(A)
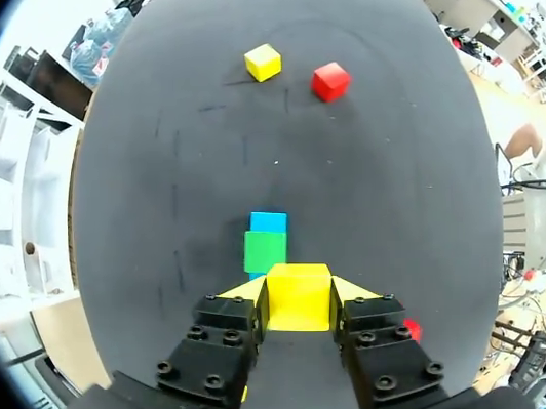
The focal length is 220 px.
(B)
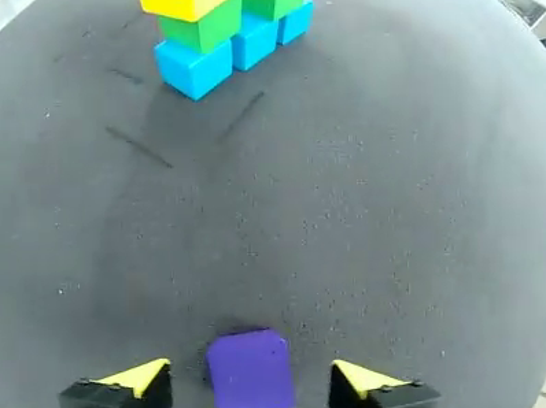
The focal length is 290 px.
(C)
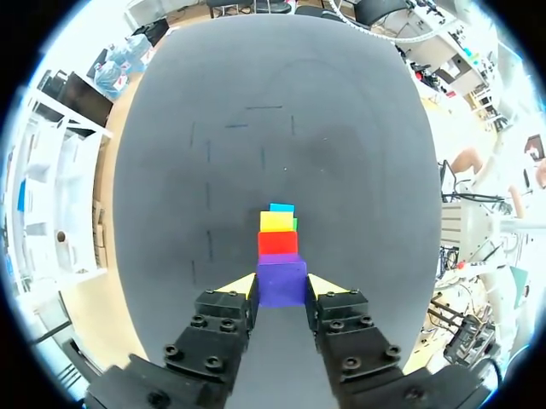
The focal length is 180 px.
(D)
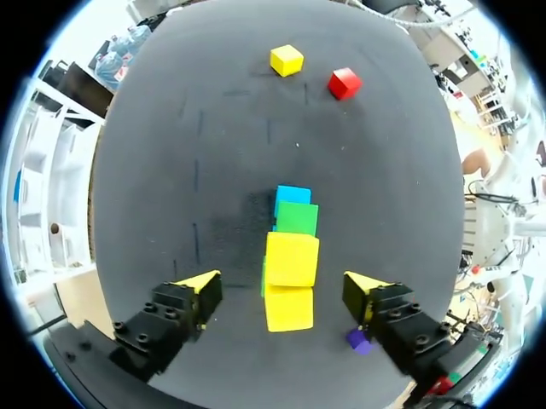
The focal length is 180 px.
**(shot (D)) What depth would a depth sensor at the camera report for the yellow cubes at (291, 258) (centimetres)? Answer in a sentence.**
Looking through the camera, the yellow cubes at (291, 258) are about 10.3 cm away.

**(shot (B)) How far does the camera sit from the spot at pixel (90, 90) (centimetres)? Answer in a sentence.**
The distance from the camera to the spot at pixel (90, 90) is 15.3 cm.

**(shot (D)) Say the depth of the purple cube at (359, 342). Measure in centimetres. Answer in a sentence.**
The photo places the purple cube at (359, 342) at a depth of 16.8 cm.

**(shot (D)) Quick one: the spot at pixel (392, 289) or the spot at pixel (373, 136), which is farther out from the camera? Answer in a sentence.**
Between the spot at pixel (373, 136) and the spot at pixel (392, 289), the one lying at greater depth is the spot at pixel (373, 136).

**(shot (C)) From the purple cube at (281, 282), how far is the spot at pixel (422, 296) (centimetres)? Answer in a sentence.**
The segment joining the purple cube at (281, 282) and the spot at pixel (422, 296) has a length of 39.1 cm.

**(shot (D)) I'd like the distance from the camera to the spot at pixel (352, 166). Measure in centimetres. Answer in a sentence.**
The range from the camera to the spot at pixel (352, 166) is 19.8 cm.

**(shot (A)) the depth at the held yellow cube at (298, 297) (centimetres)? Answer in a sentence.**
The photo places the held yellow cube at (298, 297) at a depth of 10.4 cm.

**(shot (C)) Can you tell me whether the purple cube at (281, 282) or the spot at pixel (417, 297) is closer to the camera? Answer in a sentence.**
Depth-wise, of the purple cube at (281, 282) and the spot at pixel (417, 297), the nearer is the purple cube at (281, 282).

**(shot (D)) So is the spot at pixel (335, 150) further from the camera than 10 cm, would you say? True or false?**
True

